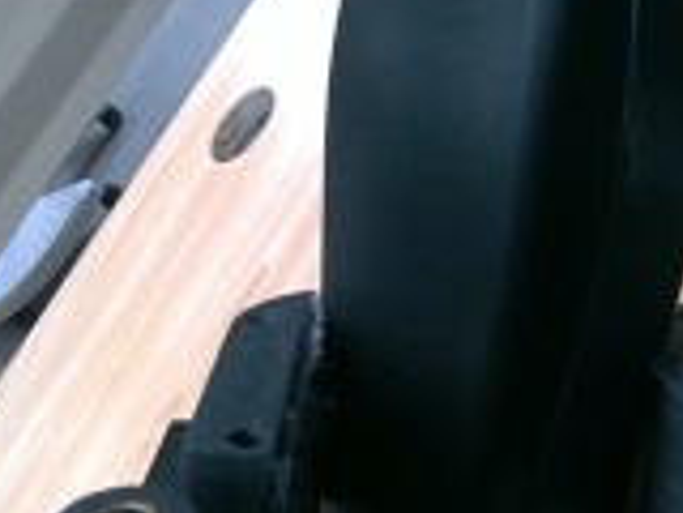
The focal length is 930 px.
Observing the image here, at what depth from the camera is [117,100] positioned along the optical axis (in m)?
2.303

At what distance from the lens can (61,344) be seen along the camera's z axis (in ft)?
1.769

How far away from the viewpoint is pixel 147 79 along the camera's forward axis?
2.260m

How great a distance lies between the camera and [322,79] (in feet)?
1.600

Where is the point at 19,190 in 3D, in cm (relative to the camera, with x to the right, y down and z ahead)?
(-52.2, -10.5, 153.0)

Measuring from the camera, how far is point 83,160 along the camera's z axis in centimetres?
222.4

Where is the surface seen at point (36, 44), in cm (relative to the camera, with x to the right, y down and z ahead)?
(-47.7, -32.9, 149.1)

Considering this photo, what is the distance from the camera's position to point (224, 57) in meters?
0.589

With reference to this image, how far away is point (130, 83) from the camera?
2.312 meters

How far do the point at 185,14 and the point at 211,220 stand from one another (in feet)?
6.329

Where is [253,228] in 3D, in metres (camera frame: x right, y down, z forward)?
(-0.043, -0.013, 0.459)

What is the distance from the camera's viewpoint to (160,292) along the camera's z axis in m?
0.492

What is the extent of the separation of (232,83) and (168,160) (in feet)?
0.196

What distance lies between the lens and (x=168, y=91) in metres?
2.138
